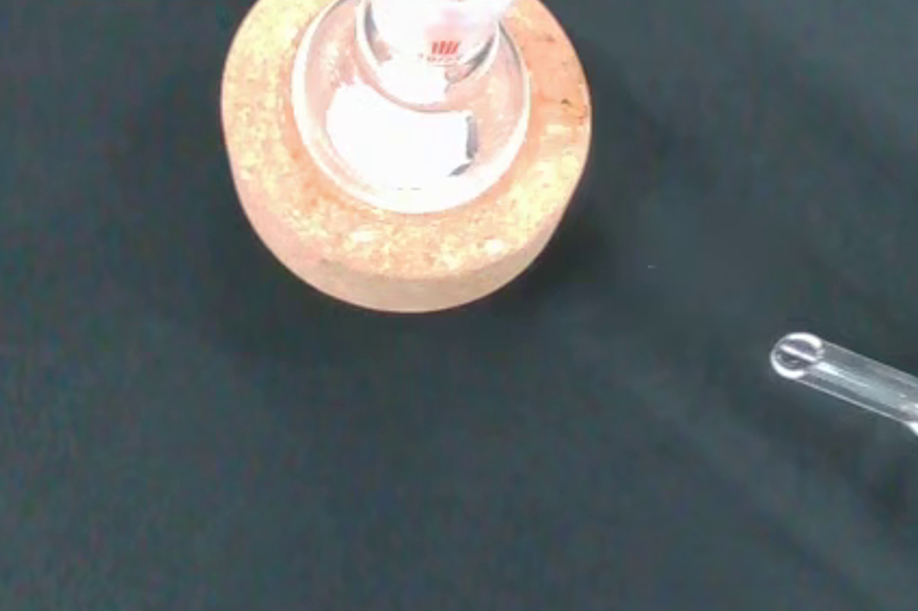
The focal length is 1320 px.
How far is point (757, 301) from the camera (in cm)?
32.5
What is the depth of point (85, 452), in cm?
28.1
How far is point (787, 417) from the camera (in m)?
0.319
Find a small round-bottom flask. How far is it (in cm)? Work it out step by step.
Position in the image: (407, 121)
Edges: (240, 197), (565, 34)
Size in the image = √((565 − 240)² + (197 − 34)²) = 364 px
Actual size ≈ 8.0 cm
Depth = focal length × actual size / size in the image = 1320 × 8.0 / 364 = 29.0 cm
